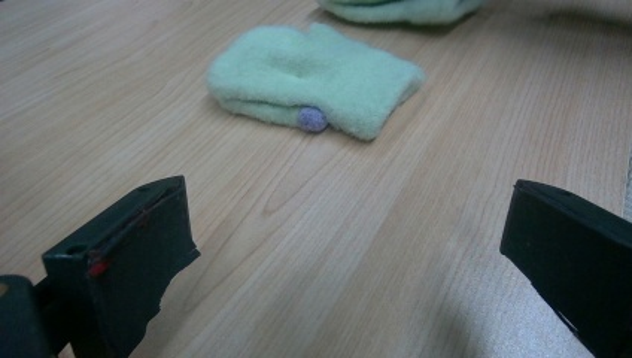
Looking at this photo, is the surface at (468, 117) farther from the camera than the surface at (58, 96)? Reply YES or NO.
NO
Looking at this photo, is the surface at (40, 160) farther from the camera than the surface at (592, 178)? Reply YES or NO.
YES
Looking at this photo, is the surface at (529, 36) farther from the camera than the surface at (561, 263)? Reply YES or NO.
YES
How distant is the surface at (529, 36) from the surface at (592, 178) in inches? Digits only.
4.8
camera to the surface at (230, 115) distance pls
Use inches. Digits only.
7.6
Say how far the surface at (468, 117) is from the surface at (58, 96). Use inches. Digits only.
10.8
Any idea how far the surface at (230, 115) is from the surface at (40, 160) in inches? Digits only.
4.4
